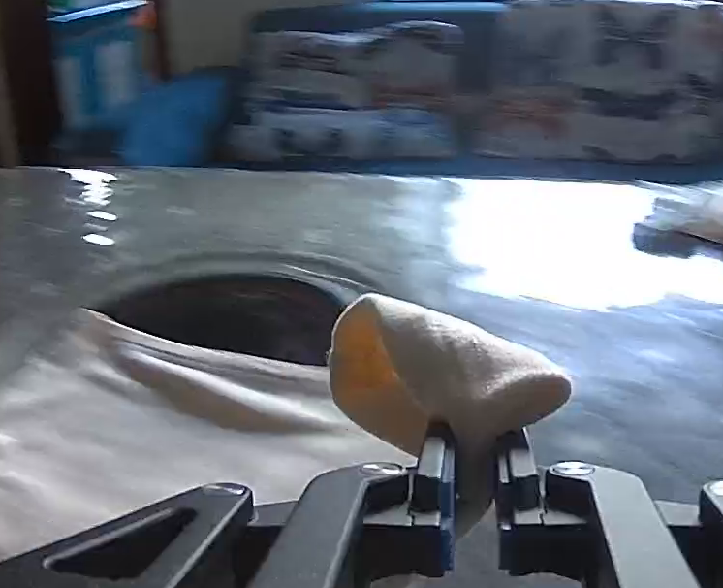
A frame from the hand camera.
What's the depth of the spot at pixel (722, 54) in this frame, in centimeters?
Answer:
165.6 cm
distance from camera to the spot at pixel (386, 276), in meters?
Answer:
0.536 m
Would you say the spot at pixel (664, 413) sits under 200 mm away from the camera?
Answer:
no
